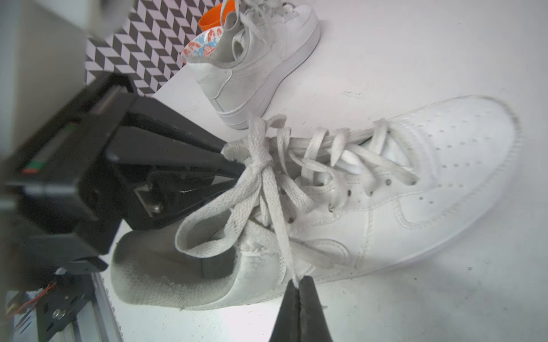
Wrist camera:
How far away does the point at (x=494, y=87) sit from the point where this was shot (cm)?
22.7 cm
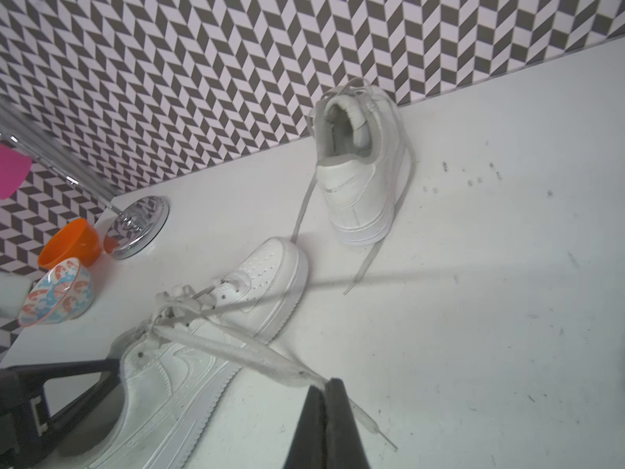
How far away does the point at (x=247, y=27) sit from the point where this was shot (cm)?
41.3 cm
